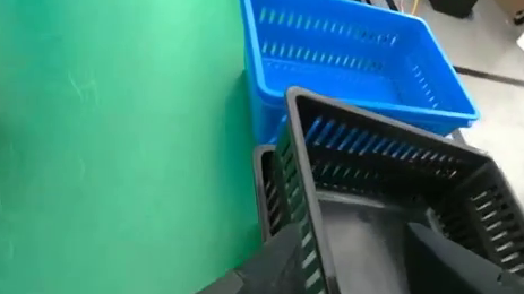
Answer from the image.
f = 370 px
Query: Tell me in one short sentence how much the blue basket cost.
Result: I can't tell the basket's price from a photo.
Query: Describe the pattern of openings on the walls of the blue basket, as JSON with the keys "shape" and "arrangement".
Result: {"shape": "narrow slots", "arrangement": "rows"}
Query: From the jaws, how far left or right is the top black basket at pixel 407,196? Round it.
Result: right: 2 in
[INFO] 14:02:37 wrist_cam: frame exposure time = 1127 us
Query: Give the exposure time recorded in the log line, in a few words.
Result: 1127 us
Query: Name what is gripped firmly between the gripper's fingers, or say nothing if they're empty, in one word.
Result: Nothing
